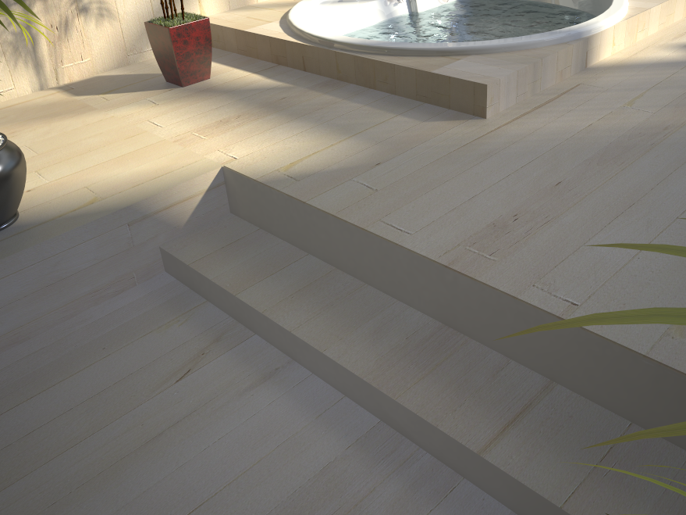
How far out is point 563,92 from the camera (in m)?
2.53

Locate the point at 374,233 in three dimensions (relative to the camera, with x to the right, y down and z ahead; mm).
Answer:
(83, -63, 1788)

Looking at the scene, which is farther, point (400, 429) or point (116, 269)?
point (116, 269)

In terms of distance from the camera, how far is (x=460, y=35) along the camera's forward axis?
3221mm

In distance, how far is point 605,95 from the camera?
8.12 feet

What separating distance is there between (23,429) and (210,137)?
1157 millimetres

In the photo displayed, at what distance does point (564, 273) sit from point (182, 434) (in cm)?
95

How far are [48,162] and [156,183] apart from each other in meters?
0.48

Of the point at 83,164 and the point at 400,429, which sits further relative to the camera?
the point at 83,164

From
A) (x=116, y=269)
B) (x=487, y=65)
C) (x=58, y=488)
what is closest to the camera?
(x=58, y=488)

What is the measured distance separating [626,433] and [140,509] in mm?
992

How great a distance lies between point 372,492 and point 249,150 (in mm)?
1256

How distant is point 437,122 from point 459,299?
3.07 ft

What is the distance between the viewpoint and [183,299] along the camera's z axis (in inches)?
81.5

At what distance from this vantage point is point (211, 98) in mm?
2789

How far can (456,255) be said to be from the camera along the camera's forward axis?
1.67m

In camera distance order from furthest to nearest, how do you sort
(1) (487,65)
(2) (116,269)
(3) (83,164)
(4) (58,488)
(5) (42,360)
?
1. (1) (487,65)
2. (3) (83,164)
3. (2) (116,269)
4. (5) (42,360)
5. (4) (58,488)

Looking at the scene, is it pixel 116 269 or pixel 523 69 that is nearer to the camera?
pixel 116 269

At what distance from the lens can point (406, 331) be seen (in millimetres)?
1714

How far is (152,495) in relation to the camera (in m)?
1.49

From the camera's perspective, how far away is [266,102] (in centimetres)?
269

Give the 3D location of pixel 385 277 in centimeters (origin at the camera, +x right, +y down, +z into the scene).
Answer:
(11, 5, 182)

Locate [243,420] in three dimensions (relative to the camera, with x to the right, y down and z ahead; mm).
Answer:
(-230, 377, 1642)
